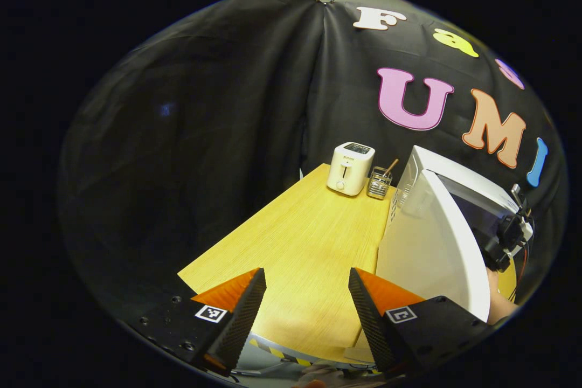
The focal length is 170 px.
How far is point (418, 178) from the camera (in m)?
0.269
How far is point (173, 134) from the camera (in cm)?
28.5
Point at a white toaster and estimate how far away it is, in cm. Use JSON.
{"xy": [353, 155], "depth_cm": 51.2}
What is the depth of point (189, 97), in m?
0.272
